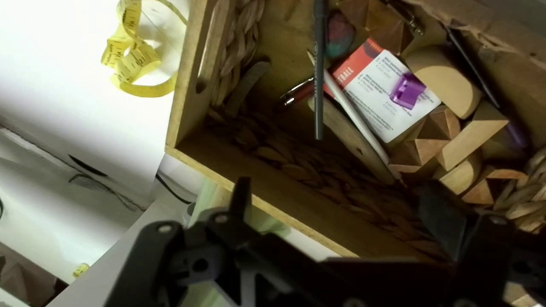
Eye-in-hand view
Imagine sliding the purple clip at x=410, y=88 to where the slim dark grey stick at x=319, y=13 is: how far left/right, up/down and forward/back does it go, by the camera's axes?
A: 77 millimetres to the left, 61 millimetres down and 3 millimetres back
B: 77 millimetres to the right, 61 millimetres down and 3 millimetres back
C: 77 millimetres to the right, 61 millimetres up and 3 millimetres back
D: 77 millimetres to the left, 61 millimetres up and 3 millimetres back
D

Is the purple clip at x=410, y=88 wider than what fits between fingers that open to 10 millimetres?
A: Yes
B: No
A

In the wrist camera image, does the yellow measuring tape at x=131, y=65 need to be moved right or left to be at the slim dark grey stick at x=319, y=13?
A: right
B: left
A

